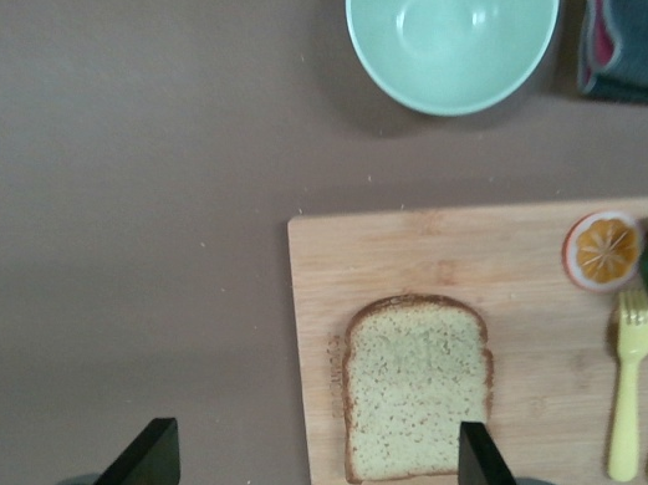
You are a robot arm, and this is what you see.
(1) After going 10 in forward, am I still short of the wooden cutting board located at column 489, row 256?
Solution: no
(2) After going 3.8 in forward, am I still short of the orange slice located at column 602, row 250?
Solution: yes
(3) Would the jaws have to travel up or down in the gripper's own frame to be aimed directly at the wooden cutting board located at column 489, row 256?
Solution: It's up.
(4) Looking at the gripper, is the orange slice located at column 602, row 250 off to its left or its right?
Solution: For the orange slice located at column 602, row 250, it's right.
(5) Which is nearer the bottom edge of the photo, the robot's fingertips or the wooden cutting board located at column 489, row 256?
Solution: The robot's fingertips are nearer the bottom of the photo than the wooden cutting board located at column 489, row 256.
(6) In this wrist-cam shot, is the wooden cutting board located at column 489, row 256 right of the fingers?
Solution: yes
